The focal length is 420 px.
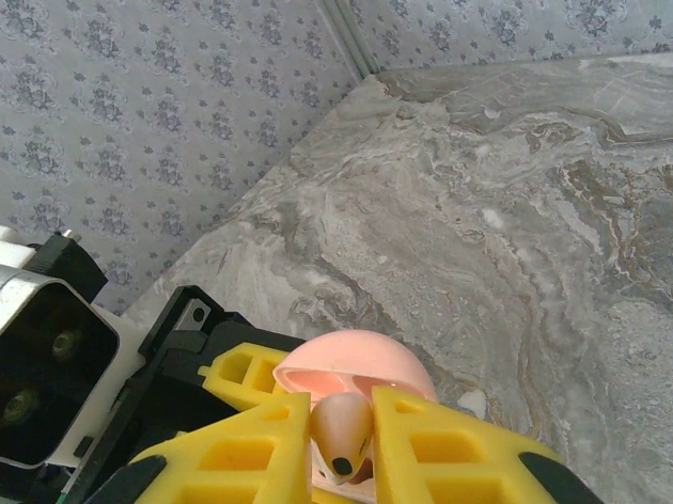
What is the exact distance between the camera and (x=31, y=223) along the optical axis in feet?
1.941

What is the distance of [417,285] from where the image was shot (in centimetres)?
38.5

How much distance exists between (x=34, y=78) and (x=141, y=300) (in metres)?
0.334

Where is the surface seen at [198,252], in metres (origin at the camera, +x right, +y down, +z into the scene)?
(-0.217, 0.001, 0.654)

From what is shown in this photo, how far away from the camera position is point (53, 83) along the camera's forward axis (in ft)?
1.845

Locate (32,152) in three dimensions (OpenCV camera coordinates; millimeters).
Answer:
(-418, -137, 569)

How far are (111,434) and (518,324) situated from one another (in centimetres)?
27.2

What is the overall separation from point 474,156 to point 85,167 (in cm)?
54.4

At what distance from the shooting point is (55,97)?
1.859ft

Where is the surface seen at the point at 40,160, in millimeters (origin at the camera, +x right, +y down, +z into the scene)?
(-413, -127, 577)

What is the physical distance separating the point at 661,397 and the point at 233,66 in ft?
2.295

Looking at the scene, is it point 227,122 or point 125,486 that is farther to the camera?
point 227,122

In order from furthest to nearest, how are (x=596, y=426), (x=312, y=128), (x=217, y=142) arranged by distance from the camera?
(x=312, y=128) > (x=217, y=142) > (x=596, y=426)

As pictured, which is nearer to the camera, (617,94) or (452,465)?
(452,465)

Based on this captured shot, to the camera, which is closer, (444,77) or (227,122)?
(444,77)

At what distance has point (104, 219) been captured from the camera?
645mm

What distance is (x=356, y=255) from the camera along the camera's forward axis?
1.498ft

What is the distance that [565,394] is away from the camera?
26.3 centimetres

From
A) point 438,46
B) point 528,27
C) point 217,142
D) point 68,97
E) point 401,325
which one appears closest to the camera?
point 401,325

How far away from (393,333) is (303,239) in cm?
20.8

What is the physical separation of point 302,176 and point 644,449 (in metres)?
0.525

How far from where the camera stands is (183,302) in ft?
0.587

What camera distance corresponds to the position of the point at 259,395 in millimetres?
135
